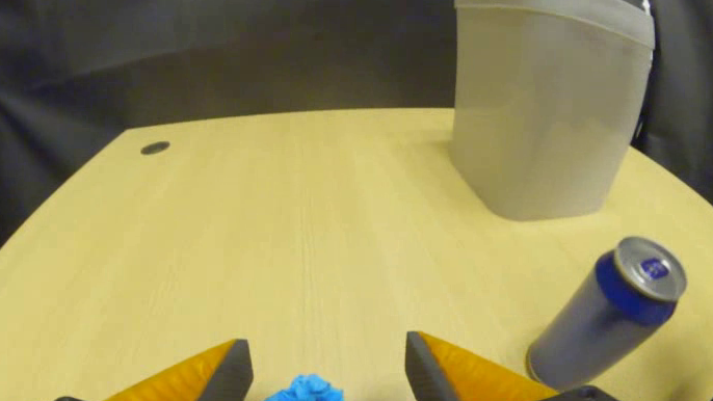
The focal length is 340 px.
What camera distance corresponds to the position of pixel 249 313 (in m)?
0.230

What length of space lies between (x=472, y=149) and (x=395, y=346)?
0.967ft

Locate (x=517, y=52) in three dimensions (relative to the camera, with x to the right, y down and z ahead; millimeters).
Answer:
(159, -159, 263)

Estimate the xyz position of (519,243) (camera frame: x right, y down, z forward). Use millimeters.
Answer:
(167, 50, 309)

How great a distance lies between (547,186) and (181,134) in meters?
0.596

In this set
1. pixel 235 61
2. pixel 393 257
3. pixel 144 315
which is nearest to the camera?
pixel 144 315

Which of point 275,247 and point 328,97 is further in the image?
point 328,97

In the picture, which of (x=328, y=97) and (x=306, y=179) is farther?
(x=328, y=97)

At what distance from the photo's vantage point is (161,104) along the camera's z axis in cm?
57.6

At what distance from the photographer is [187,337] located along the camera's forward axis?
0.203 metres

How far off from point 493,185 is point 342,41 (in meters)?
0.433

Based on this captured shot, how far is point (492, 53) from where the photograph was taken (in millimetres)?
310

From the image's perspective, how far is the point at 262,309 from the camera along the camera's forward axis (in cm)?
23.5

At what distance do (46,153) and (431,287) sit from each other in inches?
36.00

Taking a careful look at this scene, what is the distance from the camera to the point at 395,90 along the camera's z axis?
657 mm

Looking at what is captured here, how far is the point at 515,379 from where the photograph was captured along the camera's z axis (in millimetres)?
96

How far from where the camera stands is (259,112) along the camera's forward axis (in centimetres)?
63.5

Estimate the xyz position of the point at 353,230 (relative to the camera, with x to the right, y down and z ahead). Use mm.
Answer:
(-2, 33, 326)

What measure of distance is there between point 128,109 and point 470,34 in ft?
2.186

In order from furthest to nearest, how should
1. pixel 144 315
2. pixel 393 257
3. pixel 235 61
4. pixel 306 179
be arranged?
1. pixel 235 61
2. pixel 306 179
3. pixel 393 257
4. pixel 144 315

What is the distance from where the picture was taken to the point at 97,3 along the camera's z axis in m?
0.399

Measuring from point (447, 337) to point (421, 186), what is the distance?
0.227 meters

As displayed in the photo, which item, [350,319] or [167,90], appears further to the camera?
[167,90]
